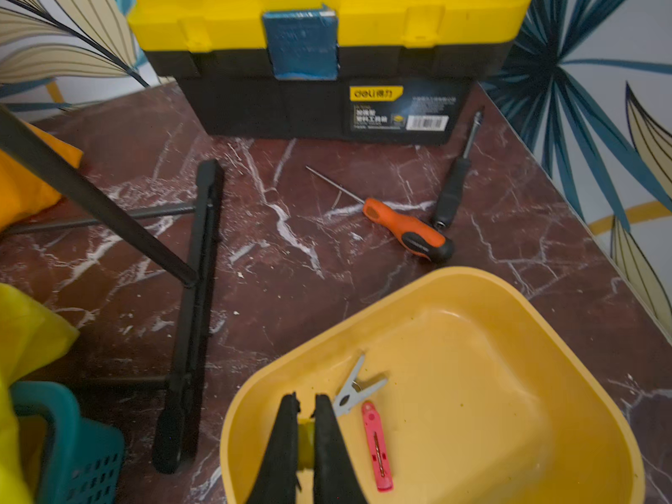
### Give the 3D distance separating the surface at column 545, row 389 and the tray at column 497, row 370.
The surface at column 545, row 389 and the tray at column 497, row 370 sit about 34 mm from each other.

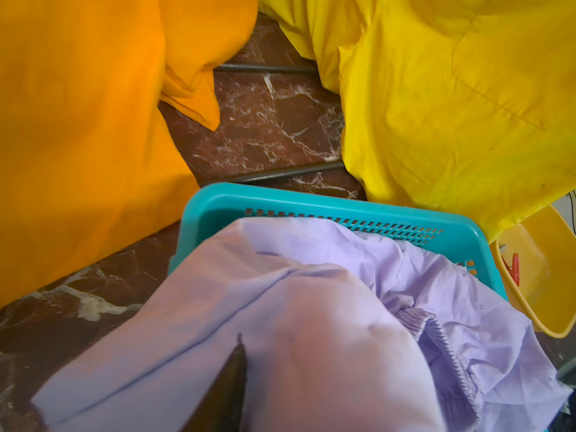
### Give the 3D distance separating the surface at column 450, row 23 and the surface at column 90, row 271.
The surface at column 450, row 23 and the surface at column 90, row 271 sit about 455 mm from each other.

